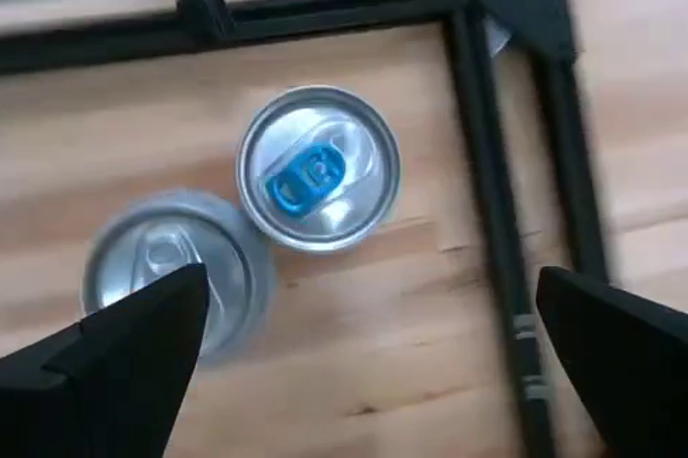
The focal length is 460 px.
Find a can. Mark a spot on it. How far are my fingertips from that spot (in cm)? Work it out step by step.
Where the fingertips would meet: pixel (385, 282), depth ~ 10.9 cm
Can: pixel (319, 162), depth ~ 14.4 cm
Forward = object depth - fingertip depth = 14.4 - 10.9 = 3.5 cm
Right of the fingertips ~ -1.7 cm
Down from the fingertips ~ -3.2 cm
Distance = sqrt(forward**2 + right**2 + down**2) = sqrt(3.5**2 + (-1.7)**2 + (-3.2)**2) = 5.0 cm
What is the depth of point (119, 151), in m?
0.262
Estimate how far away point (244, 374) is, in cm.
26.9
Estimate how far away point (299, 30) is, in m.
0.269
